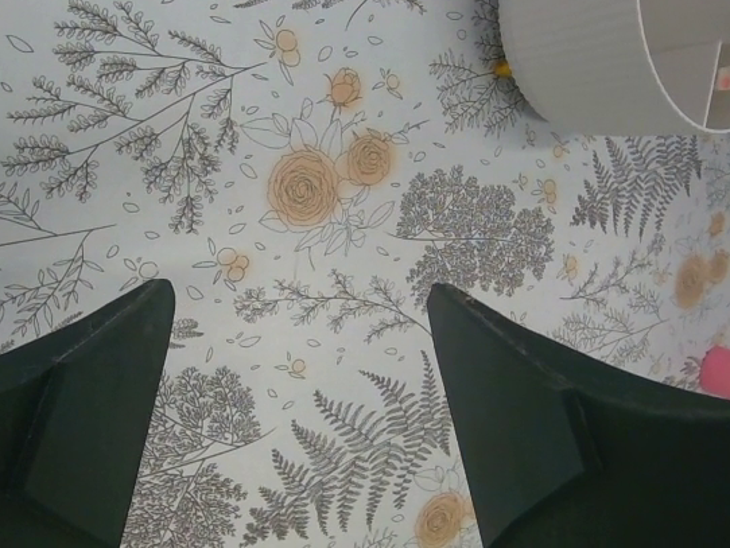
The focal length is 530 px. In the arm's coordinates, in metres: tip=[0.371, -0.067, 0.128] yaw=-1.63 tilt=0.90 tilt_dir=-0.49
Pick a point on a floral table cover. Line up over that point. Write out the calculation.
Floral table cover: at (251, 103)
Spot straight below the gripper: (195, 250)
Error right in the image: about 0.027 m
Error up in the image: about 0.069 m
Image right, in the arm's axes = (cos(yaw), sin(yaw)) = (cos(-1.63), sin(-1.63)) = (-0.059, -0.998)
Image up, in the arm's axes = (-sin(yaw), cos(yaw)) = (0.998, -0.059)
Move = error right * image right + error up * image up = 0.027 * (-0.059, -0.998) + 0.069 * (0.998, -0.059) = (0.067, -0.031) m
Goal = tip + move = (0.371, -0.067) + (0.067, -0.031) = (0.438, -0.098) m
Length of the move = sqrt(0.067^2 + (-0.031)^2) = 0.074 m
Already lined up (within 0.02 m)? 0.074 >= 0.02, so no
